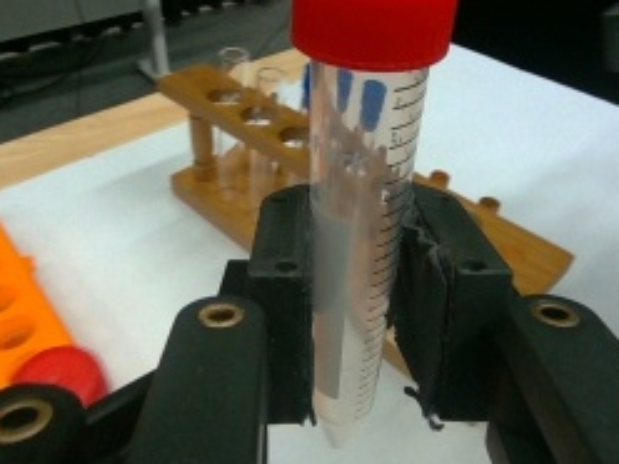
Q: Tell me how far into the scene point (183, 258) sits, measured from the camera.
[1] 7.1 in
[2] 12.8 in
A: 2
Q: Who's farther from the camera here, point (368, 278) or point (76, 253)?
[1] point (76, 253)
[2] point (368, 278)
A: 1
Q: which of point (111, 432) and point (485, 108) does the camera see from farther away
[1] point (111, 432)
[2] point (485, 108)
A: 2
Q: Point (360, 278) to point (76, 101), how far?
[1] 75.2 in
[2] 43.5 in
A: 1
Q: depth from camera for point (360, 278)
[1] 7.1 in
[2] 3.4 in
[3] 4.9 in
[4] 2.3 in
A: 2
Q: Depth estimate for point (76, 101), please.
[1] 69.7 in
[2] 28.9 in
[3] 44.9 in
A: 1
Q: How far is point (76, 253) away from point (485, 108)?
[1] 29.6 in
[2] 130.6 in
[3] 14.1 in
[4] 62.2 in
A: 3
